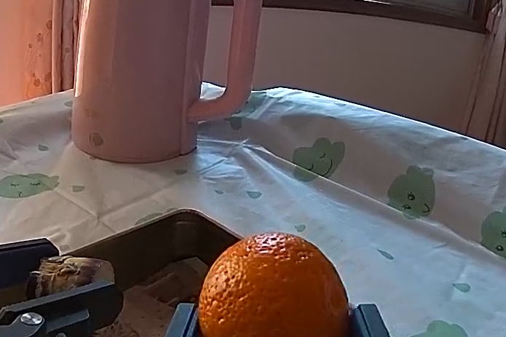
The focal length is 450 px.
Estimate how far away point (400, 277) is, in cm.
29.9
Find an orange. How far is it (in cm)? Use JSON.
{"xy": [274, 301], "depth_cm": 10.1}
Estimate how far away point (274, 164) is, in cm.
42.5
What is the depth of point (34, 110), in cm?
45.7
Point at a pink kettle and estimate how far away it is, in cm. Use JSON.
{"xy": [140, 107], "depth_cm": 40.3}
